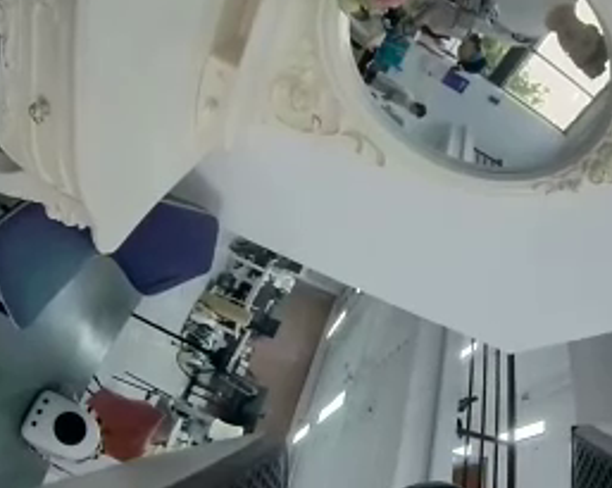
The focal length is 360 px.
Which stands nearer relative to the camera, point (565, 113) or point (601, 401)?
point (565, 113)

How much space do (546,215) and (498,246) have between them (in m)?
0.16

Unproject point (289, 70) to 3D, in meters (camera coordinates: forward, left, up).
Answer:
(0.723, 0.047, 0.353)

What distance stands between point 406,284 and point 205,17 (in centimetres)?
89.2

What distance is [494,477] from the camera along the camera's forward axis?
106.44 inches

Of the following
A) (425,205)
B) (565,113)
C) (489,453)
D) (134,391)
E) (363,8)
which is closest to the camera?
(363,8)

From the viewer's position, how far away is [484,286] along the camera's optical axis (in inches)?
39.05

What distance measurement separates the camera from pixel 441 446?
248.5cm

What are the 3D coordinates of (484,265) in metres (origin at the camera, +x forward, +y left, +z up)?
(0.922, -0.496, -0.059)

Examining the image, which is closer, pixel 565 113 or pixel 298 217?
pixel 565 113

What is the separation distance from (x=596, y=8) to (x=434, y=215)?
0.57m

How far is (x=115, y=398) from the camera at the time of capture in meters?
2.62

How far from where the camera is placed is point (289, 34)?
67.3 centimetres

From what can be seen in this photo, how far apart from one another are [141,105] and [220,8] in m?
0.22

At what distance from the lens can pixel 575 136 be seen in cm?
59.6

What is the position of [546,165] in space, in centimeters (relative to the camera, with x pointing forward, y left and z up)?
(64.9, -50.5, 18.1)

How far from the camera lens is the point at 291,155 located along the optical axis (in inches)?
35.03

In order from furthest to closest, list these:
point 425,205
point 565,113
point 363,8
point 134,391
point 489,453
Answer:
point 134,391 → point 489,453 → point 425,205 → point 565,113 → point 363,8

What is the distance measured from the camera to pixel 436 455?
2.42 m

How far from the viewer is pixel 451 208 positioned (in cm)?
81.3

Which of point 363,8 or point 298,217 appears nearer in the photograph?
point 363,8

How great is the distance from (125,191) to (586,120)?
89.6 cm

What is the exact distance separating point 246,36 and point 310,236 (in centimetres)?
59.7
